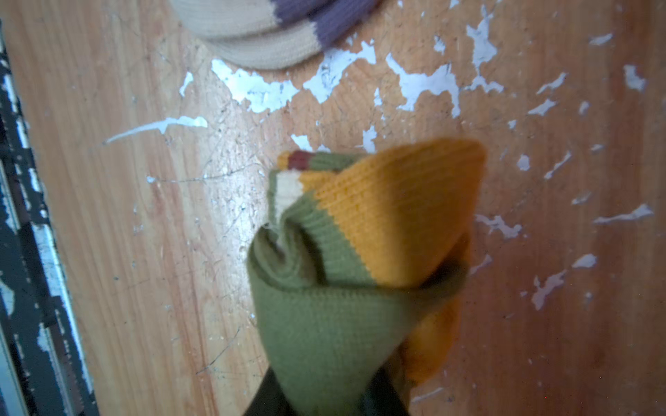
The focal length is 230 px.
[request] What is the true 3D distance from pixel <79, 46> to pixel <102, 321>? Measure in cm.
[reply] ~12.5 centimeters
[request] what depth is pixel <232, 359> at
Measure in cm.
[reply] ~12.0 centimeters
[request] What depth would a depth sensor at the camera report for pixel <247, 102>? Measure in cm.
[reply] ~10.3 centimeters
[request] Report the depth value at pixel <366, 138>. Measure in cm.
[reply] ~10.2 centimeters
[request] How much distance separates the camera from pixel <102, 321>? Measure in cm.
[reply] ~12.2 centimeters
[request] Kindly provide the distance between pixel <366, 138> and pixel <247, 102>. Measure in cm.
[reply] ~5.5 centimeters
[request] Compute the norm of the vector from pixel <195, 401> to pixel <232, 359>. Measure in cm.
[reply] ~3.3 centimeters
